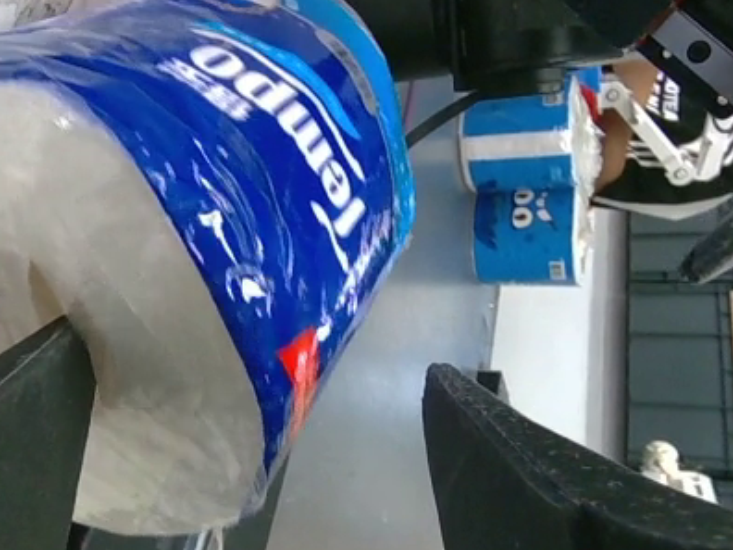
[request] From where the camera stands, is the point at 491,500 or the point at 254,87 closer?
[reply] The point at 491,500.
[request] The point at 191,336 or the point at 332,545, which one's closer?
[reply] The point at 191,336.
[request] So how far away from us is the point at 132,506 in this picture? Measure in centimeters.
[reply] Approx. 15.3 cm.
[request] What's the distance from my viewpoint to the point at 89,50? Measure in centimeters.
[reply] Approx. 13.1 cm.
